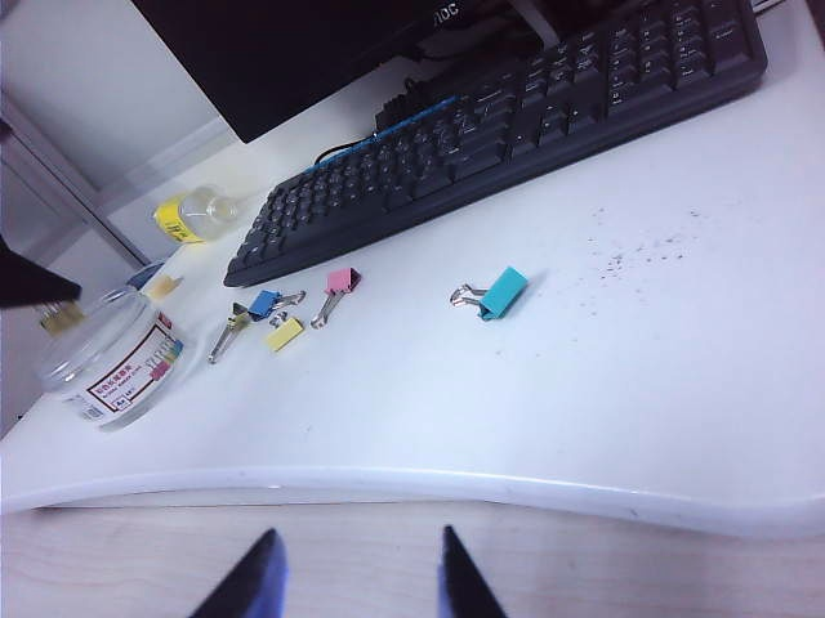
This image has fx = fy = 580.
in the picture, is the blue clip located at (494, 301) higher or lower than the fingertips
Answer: higher
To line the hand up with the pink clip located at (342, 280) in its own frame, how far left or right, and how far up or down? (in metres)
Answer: left 0.052 / down 0.117
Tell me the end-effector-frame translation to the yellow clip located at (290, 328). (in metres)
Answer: left 0.086 / down 0.143 / forward 0.273
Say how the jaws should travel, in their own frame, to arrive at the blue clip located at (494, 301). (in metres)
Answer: right 0.041 / down 0.064 / forward 0.182
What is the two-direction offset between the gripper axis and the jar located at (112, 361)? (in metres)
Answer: left 0.221 / down 0.176
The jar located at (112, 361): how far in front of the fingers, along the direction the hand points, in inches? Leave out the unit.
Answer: 11.0
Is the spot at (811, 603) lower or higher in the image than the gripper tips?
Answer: lower
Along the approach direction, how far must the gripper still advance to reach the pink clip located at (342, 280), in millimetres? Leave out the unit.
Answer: 296
